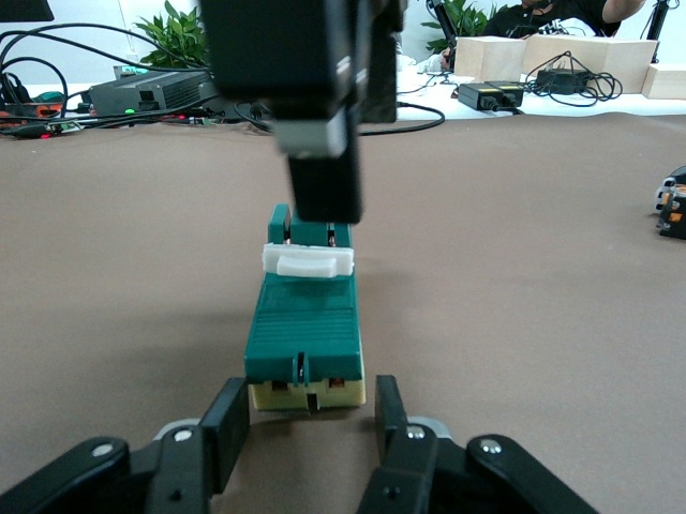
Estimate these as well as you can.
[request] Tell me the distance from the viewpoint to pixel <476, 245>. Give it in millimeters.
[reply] 276
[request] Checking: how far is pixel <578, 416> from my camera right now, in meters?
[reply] 0.157
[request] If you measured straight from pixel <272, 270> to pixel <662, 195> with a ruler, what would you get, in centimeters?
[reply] 28.9
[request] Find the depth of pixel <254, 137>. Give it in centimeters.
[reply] 54.9
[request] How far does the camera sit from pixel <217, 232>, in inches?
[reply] 12.1
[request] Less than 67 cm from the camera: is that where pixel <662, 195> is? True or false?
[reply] True
